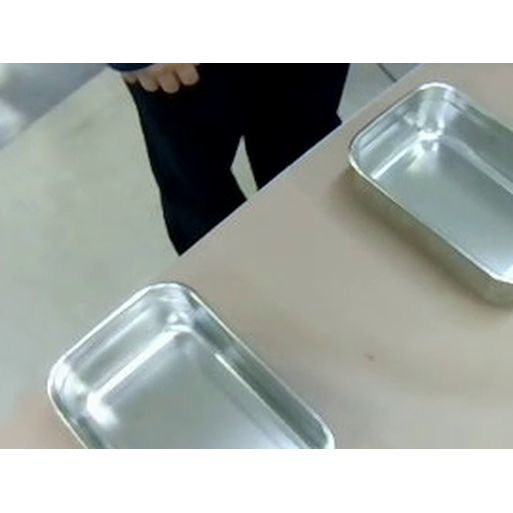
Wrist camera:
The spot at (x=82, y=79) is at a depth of 6.3 ft.
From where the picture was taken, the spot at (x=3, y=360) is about 4.9 ft away.
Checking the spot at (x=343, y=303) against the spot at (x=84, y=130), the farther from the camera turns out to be the spot at (x=84, y=130).
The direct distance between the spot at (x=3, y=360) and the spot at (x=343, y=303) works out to 3.9 ft.
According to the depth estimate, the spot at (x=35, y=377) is 4.9 ft from the camera.
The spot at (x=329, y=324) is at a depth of 1.7 ft.
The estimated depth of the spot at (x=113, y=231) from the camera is 5.4 ft.
